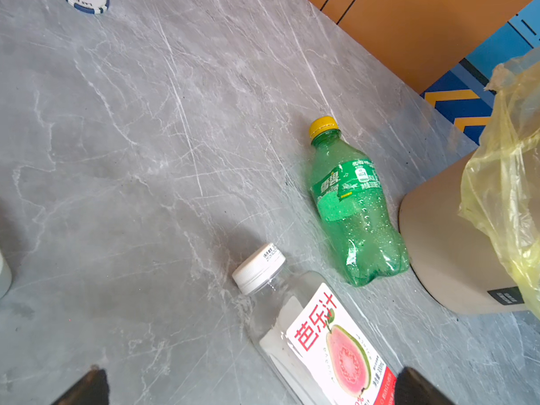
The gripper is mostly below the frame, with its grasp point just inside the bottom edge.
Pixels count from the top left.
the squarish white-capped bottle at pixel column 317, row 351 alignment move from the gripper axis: 4.4 cm to the right, 7.6 cm down
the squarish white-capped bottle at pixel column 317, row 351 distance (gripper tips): 11.7 cm
